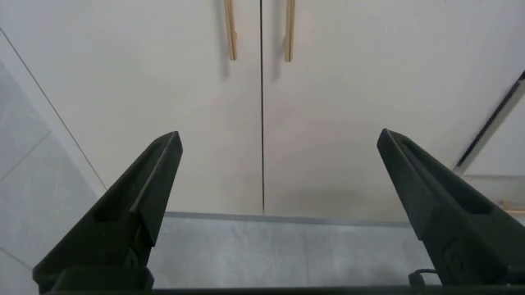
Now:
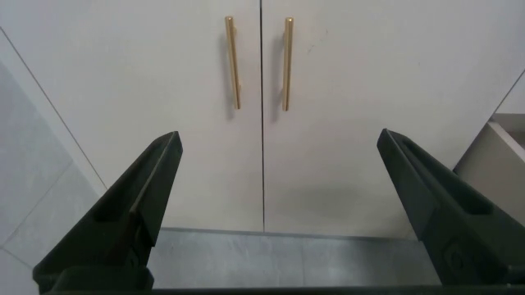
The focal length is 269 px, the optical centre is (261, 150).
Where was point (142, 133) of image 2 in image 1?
[126, 96]
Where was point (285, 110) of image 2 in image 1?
[287, 61]
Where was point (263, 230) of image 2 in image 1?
[263, 214]
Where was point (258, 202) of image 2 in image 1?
[257, 180]
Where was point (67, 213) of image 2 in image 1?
[45, 189]
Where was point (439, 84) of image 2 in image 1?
[466, 27]
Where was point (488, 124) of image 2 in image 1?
[517, 83]
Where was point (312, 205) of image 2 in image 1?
[317, 182]
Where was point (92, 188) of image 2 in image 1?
[74, 164]
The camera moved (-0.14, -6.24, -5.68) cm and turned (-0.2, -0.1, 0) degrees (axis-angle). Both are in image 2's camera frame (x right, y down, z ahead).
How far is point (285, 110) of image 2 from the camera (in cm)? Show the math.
Same point in image 1: (287, 61)
Lens distortion: small
With the camera's turn undone = (287, 61) rotated by (0.2, 0.1, 0) degrees = (288, 60)
Shift in y = 60 - 110 = -50 px
Pixels from centre = 60 - 150 = -90 px
Depth = (focal length × move down - pixels from centre × move ahead) / shift = (269 × (-6.24) - (-90) × (-5.68)) / (-50) = (-1678.56 - 511.2) / (-50) = -2189.76 / (-50) = 43.8 cm
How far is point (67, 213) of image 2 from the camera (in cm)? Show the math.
Same point in image 1: (45, 189)
Lens distortion: small
With the camera's turn undone = (45, 189) rotated by (0.2, 0.1, 0) degrees = (46, 188)
Shift in y = 188 - 213 = -25 px
Pixels from centre = 188 - 150 = 38 px
Depth = (focal length × move down - pixels from centre × move ahead) / shift = (269 × (-6.24) - 38 × (-5.68)) / (-25) = (-1678.56 - (-215.84)) / (-25) = -1462.72 / (-25) = 58.5 cm
